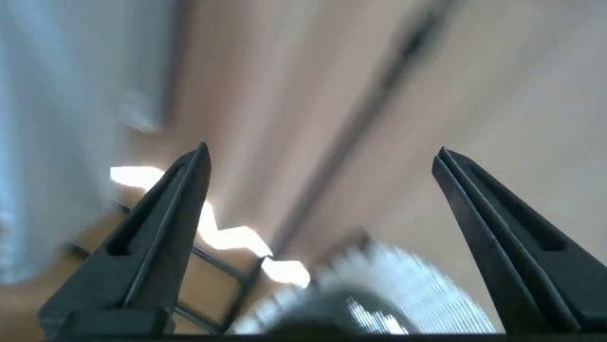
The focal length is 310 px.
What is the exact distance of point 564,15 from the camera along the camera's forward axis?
44.2 centimetres

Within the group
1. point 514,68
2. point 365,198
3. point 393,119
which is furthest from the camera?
point 365,198

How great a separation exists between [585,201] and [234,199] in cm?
79.3

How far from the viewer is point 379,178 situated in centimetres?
68.7

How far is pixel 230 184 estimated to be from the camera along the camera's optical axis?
0.837 m

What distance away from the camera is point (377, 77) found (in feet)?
1.868

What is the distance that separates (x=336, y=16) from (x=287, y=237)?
0.600 metres

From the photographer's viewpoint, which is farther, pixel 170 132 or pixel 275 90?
pixel 170 132

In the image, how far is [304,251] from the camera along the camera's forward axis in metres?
0.907

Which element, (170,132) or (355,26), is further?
(170,132)

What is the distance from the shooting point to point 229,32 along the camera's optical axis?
600mm

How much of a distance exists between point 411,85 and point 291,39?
0.767 ft

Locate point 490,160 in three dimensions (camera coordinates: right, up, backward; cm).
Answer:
(36.6, 2.2, -59.4)

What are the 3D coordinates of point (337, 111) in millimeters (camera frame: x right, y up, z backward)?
(72, 123, -632)

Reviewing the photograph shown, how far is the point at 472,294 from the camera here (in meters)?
0.674

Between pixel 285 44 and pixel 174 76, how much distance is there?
0.950 feet

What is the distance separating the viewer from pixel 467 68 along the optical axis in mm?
515

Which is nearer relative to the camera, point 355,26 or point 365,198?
point 355,26

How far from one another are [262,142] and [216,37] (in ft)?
0.790

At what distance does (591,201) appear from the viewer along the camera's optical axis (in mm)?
587

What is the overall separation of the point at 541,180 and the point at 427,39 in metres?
0.357

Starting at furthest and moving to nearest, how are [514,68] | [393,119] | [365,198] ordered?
[365,198], [393,119], [514,68]

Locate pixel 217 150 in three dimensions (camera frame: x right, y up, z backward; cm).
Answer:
(-21.5, 5.4, -78.9)
